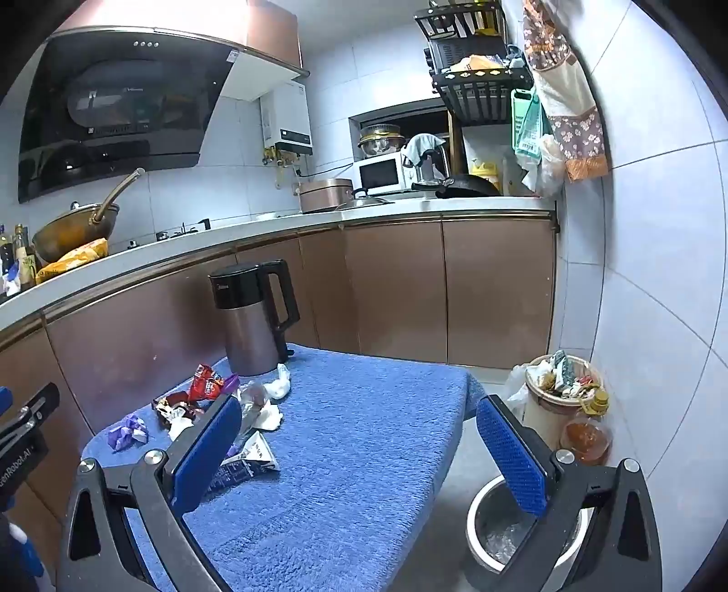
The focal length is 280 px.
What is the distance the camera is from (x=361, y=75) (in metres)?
1.35

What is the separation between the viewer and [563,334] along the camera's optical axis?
2.550 ft

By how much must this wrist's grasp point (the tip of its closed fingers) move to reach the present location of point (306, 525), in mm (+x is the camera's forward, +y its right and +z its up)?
(116, -60, -195)

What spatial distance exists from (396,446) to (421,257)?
0.89 meters

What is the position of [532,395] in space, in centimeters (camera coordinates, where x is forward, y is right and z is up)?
(70.5, 52.2, -23.8)

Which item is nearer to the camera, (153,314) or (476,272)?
(153,314)

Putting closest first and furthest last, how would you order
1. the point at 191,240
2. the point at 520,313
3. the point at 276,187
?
the point at 191,240
the point at 520,313
the point at 276,187

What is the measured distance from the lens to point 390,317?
1279 mm

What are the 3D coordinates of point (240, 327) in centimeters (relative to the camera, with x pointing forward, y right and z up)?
(57.3, -26.0, -2.3)

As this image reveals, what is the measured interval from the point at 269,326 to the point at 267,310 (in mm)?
36

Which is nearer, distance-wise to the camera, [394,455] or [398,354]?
[394,455]

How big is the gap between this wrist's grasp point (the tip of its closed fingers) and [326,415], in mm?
343

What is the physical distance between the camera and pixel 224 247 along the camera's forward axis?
0.70 m

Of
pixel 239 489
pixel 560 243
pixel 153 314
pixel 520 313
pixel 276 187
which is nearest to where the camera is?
pixel 239 489

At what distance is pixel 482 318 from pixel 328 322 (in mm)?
644

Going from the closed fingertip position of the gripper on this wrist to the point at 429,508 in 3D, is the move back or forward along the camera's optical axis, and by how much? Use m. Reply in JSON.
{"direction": "forward", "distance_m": 0.141}

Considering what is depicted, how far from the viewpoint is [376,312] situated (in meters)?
1.30

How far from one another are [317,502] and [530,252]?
1039mm

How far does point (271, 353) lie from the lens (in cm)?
61.6

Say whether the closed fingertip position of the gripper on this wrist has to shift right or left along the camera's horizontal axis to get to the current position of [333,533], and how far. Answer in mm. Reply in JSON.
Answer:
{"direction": "left", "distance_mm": 29}

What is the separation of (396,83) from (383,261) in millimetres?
1243

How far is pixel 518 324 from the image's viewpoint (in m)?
1.01

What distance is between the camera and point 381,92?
136.8cm

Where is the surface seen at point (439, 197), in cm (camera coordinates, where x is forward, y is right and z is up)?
(107.8, 33.9, 50.4)

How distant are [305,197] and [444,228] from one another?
0.91 meters

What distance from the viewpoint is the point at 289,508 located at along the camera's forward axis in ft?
0.88

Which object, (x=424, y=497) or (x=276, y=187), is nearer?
(x=424, y=497)
